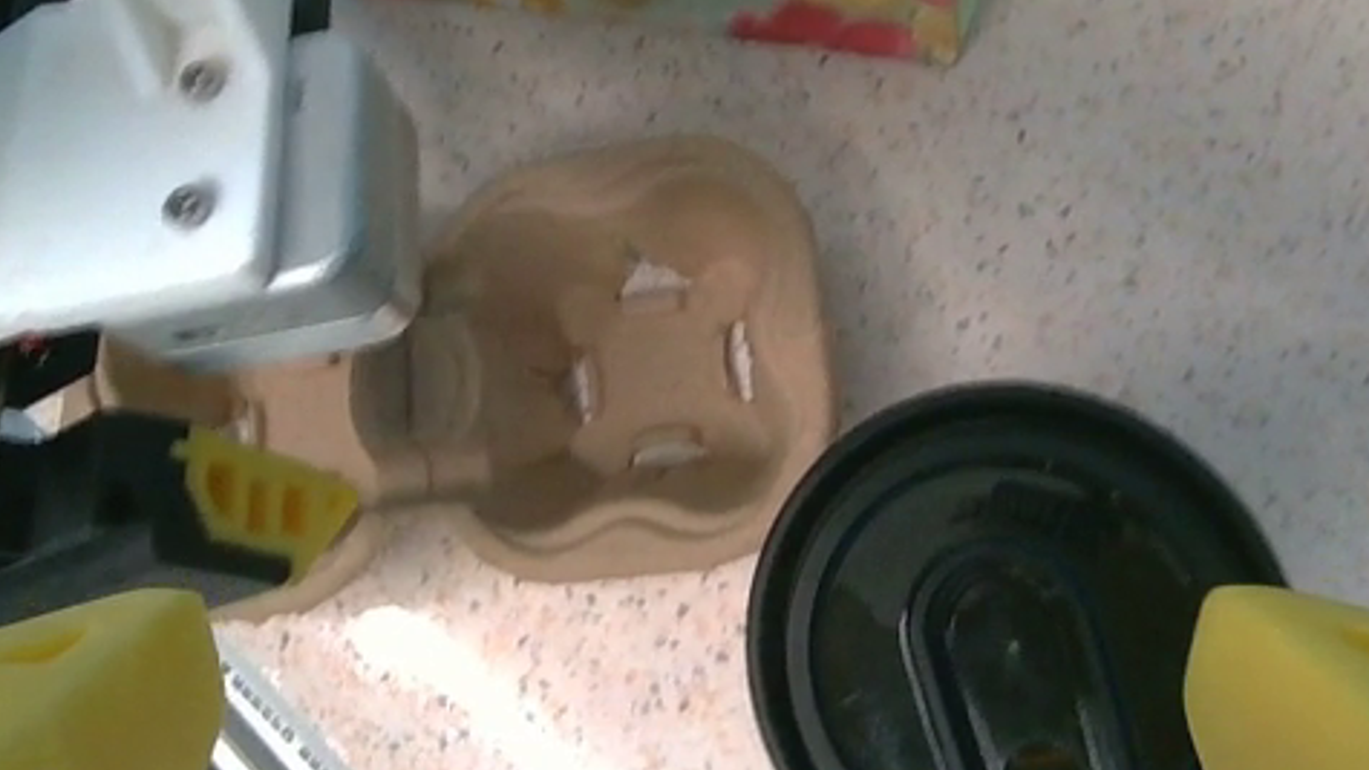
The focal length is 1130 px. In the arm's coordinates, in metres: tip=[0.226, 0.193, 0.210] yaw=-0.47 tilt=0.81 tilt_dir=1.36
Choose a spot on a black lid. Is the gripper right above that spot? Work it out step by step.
Black lid: at (990, 572)
Going straight down, the gripper lands at: (859, 616)
Offset right in the image: about 0.021 m
Offset up in the image: about 0.006 m
Image right, in the arm's axes = (cos(yaw), sin(yaw)) = (cos(-0.47), sin(-0.47)) = (0.892, -0.453)
Image up, in the arm's axes = (-sin(yaw), cos(yaw)) = (0.453, 0.892)
Move = offset right * image right + offset up * image up = 0.021 * (0.892, -0.453) + 0.006 * (0.453, 0.892) = (0.021, -0.004) m
New position = tip + move = (0.226, 0.193) + (0.021, -0.004) = (0.247, 0.189) m
Distance to move = sqrt(0.021^2 + (-0.004)^2) = 0.021 m
Lined up (within 0.02 m)? 0.021 >= 0.02, so no
